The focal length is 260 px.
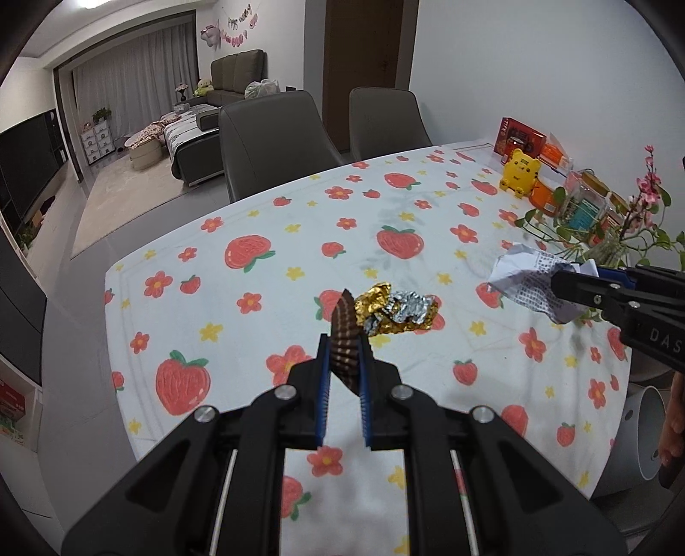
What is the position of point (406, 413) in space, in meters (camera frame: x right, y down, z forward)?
(0.019, 0.041, 0.070)

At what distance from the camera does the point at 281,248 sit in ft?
1.308

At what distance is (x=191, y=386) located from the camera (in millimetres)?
245

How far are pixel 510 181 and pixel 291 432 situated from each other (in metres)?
0.791

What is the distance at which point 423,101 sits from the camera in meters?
1.070

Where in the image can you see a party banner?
[239,40]

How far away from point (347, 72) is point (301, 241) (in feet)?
7.340

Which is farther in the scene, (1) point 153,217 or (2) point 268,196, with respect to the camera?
(1) point 153,217

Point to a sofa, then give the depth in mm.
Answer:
[238, 71], 2027 mm

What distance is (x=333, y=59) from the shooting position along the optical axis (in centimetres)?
163.3

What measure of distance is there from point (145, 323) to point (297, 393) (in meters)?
0.342

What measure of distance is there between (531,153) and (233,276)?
1043mm

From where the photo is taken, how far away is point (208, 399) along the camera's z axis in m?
0.239

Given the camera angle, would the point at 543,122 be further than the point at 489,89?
No

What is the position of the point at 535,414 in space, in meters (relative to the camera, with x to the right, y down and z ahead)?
(0.239, 0.171, 0.230)

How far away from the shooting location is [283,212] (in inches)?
18.29

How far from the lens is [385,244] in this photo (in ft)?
1.368

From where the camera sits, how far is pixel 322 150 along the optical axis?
3.035ft

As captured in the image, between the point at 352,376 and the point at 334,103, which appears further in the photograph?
the point at 334,103
